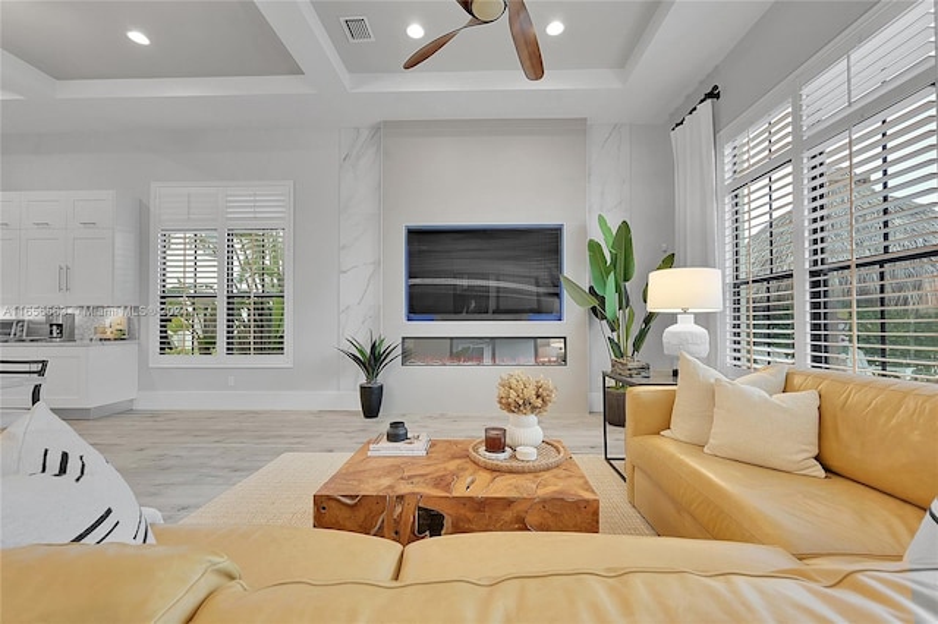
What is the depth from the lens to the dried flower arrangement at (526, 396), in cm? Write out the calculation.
Edges: (496, 393), (556, 393)
Physical size across the view ≈ 27.2 cm
Apparent size = 556 − 496 = 60 px
Focal length ≈ 430 px
Depth = focal length × physical size / apparent size = 430 × 27.2 / 60 = 194.9 cm
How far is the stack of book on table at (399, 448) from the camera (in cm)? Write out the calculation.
Edges: (369, 445), (430, 444)
Physical size across the view ≈ 28.5 cm
Apparent size = √((430 − 369)² + (445 − 444)²) = 61 px
Depth = focal length × physical size / apparent size = 430 × 28.5 / 61 = 200.9 cm
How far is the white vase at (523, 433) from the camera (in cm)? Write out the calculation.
Edges: (506, 432), (543, 432)
Physical size across the view ≈ 16.9 cm
Apparent size = 543 − 506 = 37 px
Depth = focal length × physical size / apparent size = 430 × 16.9 / 37 = 196.4 cm
